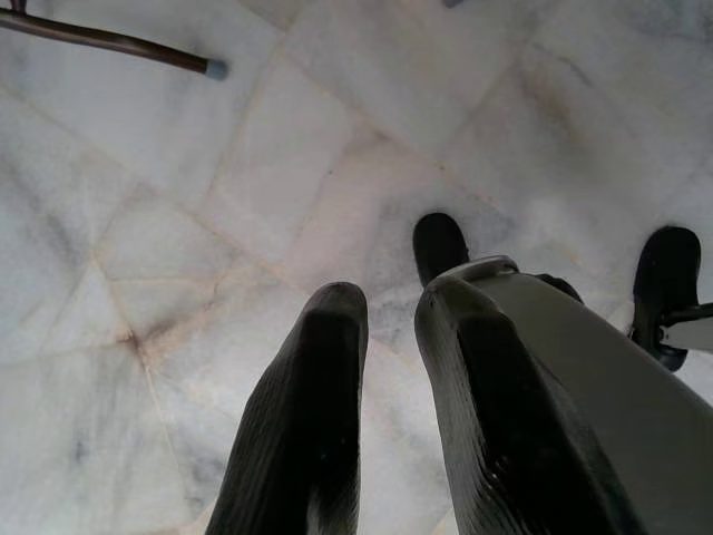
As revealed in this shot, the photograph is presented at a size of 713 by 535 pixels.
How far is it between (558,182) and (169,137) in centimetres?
56.6

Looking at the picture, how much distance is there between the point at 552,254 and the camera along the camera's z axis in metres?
0.641

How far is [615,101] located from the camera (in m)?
0.617

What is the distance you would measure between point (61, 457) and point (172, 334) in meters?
0.295

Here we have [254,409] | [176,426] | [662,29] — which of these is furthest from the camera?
[176,426]

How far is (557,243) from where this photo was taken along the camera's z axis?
0.639 m

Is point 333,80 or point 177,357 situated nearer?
point 333,80

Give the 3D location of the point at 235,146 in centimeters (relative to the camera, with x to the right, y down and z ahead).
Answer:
(-18.1, -17.5, 66.6)

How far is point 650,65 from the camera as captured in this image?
610mm

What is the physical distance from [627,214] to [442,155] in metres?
0.268

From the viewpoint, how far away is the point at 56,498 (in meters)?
0.763

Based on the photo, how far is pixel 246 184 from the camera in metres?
0.670

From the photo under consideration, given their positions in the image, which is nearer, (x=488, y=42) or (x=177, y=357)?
(x=488, y=42)

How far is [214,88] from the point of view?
660mm

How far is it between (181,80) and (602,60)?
0.594m

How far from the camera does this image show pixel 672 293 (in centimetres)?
60.9

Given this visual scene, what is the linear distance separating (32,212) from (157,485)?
481 mm

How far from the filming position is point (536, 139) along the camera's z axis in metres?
0.628

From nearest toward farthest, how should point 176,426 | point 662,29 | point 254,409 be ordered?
1. point 254,409
2. point 662,29
3. point 176,426

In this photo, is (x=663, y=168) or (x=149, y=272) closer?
(x=663, y=168)

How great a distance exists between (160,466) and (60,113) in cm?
57.7

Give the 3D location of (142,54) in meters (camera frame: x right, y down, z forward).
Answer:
(-0.283, -0.276, 0.590)

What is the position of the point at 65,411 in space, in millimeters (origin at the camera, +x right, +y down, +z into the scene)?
(-483, 240, 744)
